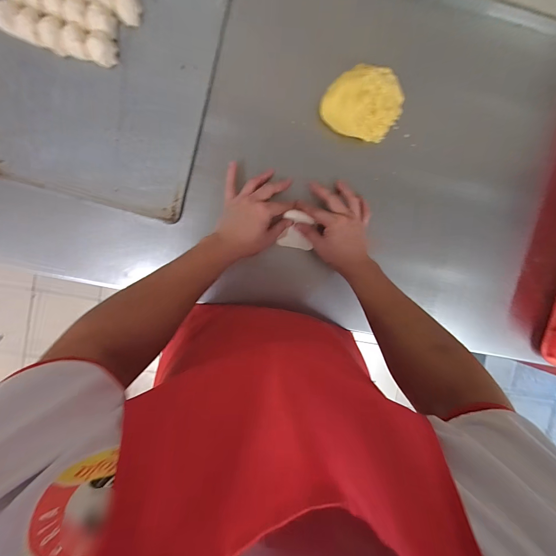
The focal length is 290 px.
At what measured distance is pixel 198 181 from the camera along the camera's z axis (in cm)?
49.5

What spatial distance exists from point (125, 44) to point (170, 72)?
8.5cm

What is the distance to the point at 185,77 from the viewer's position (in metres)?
0.475

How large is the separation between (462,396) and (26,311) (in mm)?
1641

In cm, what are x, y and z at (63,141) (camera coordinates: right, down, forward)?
(-36.1, -23.0, 47.7)

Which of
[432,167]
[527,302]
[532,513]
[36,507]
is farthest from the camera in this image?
[432,167]

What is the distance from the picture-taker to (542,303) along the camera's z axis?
581mm

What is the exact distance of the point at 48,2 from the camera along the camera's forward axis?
17.09 inches

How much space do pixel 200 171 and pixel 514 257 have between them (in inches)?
24.64

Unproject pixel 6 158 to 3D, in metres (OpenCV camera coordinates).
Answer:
(-0.445, -0.198, 0.466)

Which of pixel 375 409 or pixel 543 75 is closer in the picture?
pixel 375 409

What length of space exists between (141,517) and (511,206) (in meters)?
0.781

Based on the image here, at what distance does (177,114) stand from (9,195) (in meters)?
0.312

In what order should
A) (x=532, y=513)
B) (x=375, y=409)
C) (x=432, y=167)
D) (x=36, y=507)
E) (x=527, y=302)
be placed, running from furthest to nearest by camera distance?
(x=432, y=167), (x=527, y=302), (x=375, y=409), (x=532, y=513), (x=36, y=507)

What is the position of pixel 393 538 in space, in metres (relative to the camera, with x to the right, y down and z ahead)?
(0.060, 0.134, 0.151)

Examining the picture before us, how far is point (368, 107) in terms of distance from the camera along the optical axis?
46.7 cm

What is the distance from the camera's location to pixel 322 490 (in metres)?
0.119

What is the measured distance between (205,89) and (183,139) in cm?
9.1

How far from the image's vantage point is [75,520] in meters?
0.140

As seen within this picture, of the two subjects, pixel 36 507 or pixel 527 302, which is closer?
pixel 36 507

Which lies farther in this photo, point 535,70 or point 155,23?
point 535,70

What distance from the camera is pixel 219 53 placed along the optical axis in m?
0.478

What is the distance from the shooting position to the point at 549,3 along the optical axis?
1.655 feet
